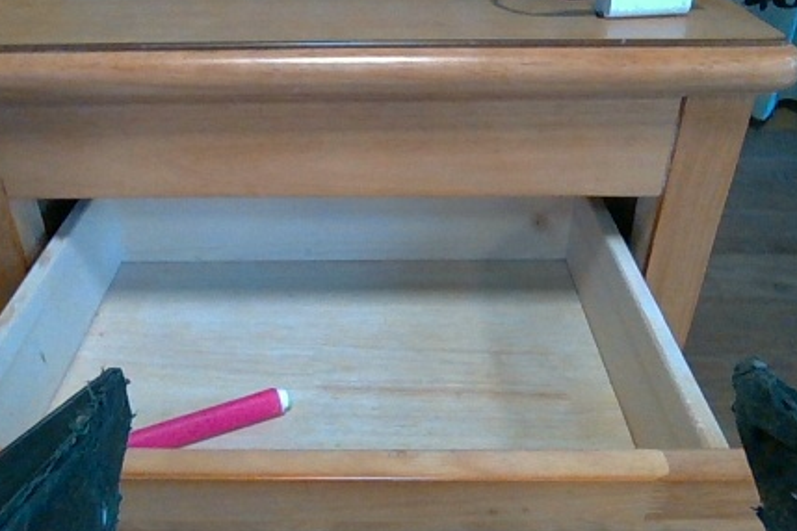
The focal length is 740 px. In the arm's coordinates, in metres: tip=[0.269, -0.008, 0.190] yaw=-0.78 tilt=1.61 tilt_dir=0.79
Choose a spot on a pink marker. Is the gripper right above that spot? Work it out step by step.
Pink marker: at (210, 420)
Going straight down, the gripper lands: below the picture
Offset right in the picture ≈ -0.098 m
Offset up in the picture ≈ 0.230 m
Picture right, in the arm's axes = (cos(yaw), sin(yaw)) = (cos(-0.78), sin(-0.78)) = (0.711, -0.703)
Picture up, in the arm's axes = (-sin(yaw), cos(yaw)) = (0.703, 0.711)
Move = offset right × picture right + offset up × picture up = -0.098 × (0.711, -0.703) + 0.230 × (0.703, 0.711) = (0.092, 0.232) m
Target = tip + move = (0.269, -0.008) + (0.092, 0.232) = (0.361, 0.224) m
Length of the move = √(0.092² + 0.232²) = 0.250 m
Lined up (within 0.02 m)? 0.250 ≥ 0.02, so no
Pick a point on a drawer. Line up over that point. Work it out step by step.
Drawer: at (322, 502)
Going straight down, the gripper lands: below the picture
Offset right in the picture ≈ -0.027 m
Offset up in the picture ≈ 0.111 m
Picture right, in the arm's axes = (cos(yaw), sin(yaw)) = (cos(-0.78), sin(-0.78)) = (0.711, -0.703)
Picture up, in the arm's axes = (-sin(yaw), cos(yaw)) = (0.703, 0.711)
Move = offset right × picture right + offset up × picture up = -0.027 × (0.711, -0.703) + 0.111 × (0.703, 0.711) = (0.059, 0.098) m
Target = tip + move = (0.269, -0.008) + (0.059, 0.098) = (0.328, 0.090) m
Length of the move = √(0.059² + 0.098²) = 0.114 m
Lined up before moving (within 0.02 m)? 0.114 ≥ 0.02, so no
